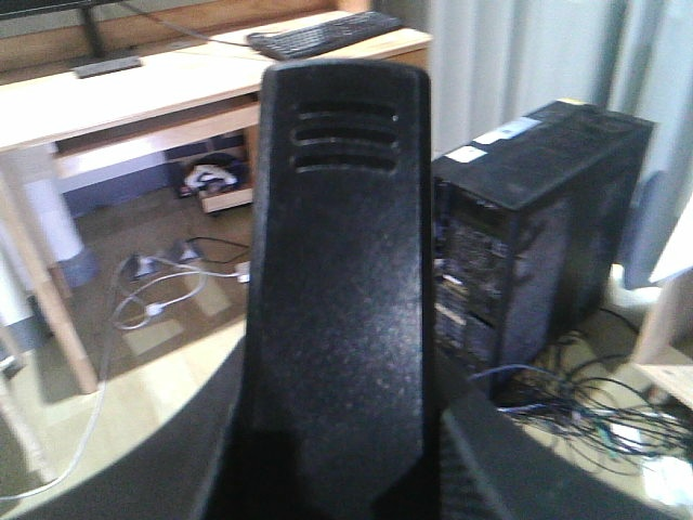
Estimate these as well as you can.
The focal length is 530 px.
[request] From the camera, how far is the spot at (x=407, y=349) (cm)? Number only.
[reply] 9.2
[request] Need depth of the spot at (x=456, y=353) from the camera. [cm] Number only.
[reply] 134.1
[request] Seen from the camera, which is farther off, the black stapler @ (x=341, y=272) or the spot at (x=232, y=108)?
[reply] spot at (x=232, y=108)
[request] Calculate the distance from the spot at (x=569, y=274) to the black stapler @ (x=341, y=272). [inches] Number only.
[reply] 52.8
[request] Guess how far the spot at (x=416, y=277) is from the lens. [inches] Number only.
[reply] 3.8
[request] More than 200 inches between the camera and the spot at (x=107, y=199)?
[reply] nope
